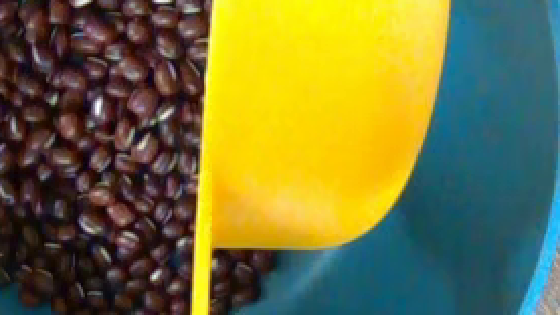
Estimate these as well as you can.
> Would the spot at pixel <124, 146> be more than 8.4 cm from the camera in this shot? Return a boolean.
True
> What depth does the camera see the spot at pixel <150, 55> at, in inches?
6.5
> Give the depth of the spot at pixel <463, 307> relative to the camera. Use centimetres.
13.0
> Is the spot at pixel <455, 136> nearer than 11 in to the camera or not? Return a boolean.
True
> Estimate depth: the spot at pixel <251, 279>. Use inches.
6.9
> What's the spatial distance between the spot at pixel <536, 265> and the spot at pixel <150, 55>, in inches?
4.0
